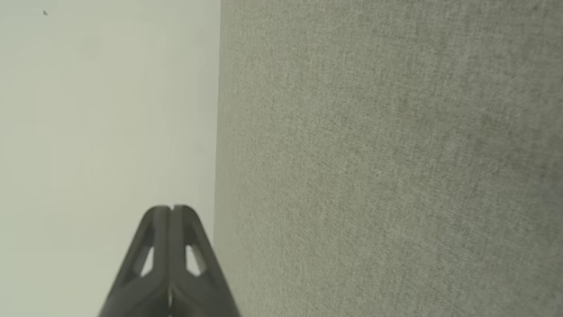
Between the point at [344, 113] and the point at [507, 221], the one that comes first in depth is the point at [507, 221].
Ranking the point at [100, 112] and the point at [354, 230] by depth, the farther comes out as the point at [100, 112].
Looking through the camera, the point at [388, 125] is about 191 millimetres away.
